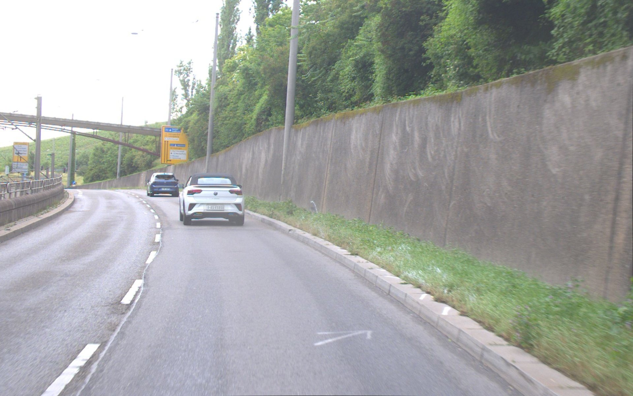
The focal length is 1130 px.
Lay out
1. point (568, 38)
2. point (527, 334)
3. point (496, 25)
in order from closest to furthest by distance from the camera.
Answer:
point (527, 334), point (568, 38), point (496, 25)

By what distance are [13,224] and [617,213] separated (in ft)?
62.4

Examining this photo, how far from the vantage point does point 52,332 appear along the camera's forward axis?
35.5ft

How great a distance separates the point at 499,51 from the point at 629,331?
14152 millimetres

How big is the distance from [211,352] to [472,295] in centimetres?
339

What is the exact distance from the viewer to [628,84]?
11109 mm

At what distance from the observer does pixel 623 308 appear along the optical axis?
9823 mm

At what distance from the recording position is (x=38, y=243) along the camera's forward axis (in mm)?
23247

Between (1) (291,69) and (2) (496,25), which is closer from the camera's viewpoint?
(2) (496,25)

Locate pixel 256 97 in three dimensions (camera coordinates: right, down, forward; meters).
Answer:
(-3.52, -5.81, 68.26)

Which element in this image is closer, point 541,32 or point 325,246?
point 541,32

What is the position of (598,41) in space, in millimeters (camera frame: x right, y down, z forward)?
(3813, -2029, 15183)

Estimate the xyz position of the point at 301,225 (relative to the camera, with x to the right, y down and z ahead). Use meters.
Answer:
(-0.34, 0.84, 30.08)

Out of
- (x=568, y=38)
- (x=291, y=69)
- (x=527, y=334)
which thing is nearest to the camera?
(x=527, y=334)

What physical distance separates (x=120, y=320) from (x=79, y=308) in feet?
3.33

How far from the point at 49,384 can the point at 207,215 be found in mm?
23762

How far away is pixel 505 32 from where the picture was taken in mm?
19618

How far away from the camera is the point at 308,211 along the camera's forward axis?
33978 mm

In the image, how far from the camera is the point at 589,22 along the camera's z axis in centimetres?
1561

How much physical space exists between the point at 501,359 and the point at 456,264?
619 cm

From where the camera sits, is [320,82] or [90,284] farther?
[320,82]

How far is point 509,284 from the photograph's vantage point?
12250mm

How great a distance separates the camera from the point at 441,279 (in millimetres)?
13995
